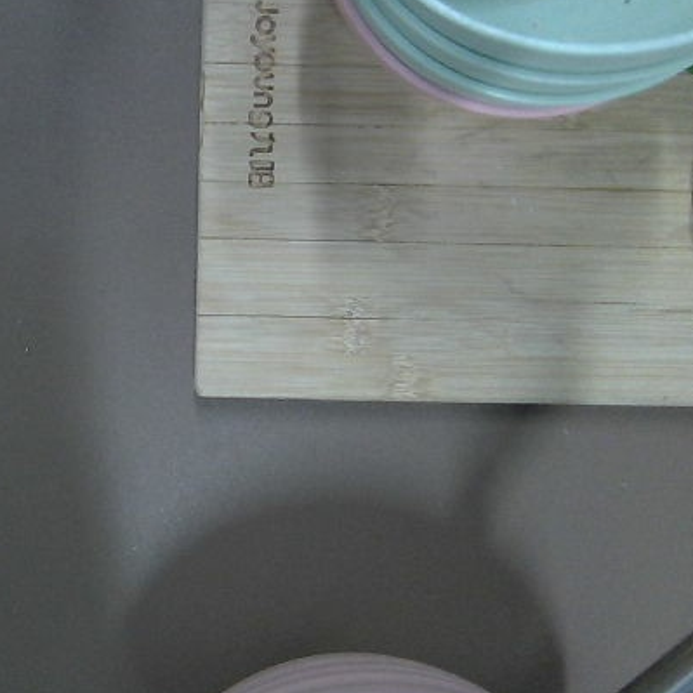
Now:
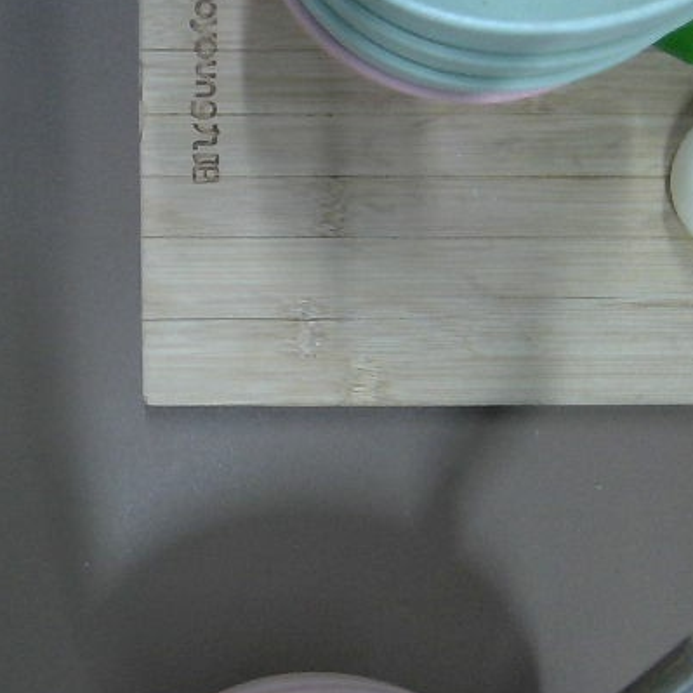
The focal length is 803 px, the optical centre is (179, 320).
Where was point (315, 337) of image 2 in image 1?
[359, 335]
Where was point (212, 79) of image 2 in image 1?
[269, 90]
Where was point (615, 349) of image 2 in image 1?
[643, 353]
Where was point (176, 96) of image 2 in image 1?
[235, 106]
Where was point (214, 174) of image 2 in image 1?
[269, 180]
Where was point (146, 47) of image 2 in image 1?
[208, 60]
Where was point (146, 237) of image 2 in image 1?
[203, 237]
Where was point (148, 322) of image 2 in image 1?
[203, 317]
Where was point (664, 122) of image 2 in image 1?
[692, 140]
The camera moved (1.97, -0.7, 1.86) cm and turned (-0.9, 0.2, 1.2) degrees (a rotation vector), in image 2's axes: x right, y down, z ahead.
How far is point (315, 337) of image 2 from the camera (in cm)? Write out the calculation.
Same point in image 1: (359, 335)
Lens distortion: small
With the camera's turn undone = (359, 335) rotated by (0.9, -0.2, -1.2) degrees = (356, 319)
Shift in x = 356 − 315 = 41 px
Pixels from centre = 356 − 179 = 177 px
Depth = (focal length × move right − pixels from centre × move ahead) / shift = (803 × 1.97 − 177 × 1.86) / 41 = (1581.91 − 329.22) / 41 = 1252.69 / 41 = 30.6 cm
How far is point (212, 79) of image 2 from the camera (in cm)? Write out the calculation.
Same point in image 1: (269, 90)
Lens distortion: small
With the camera's turn undone = (269, 90) rotated by (0.9, -0.2, -1.2) degrees = (262, 75)
Shift in x = 262 − 212 = 50 px
Pixels from centre = 262 − 179 = 83 px
Depth = (focal length × move right − pixels from centre × move ahead) / shift = (803 × 1.97 − 83 × 1.86) / 50 = (1581.91 − 154.38) / 50 = 1427.53 / 50 = 28.6 cm
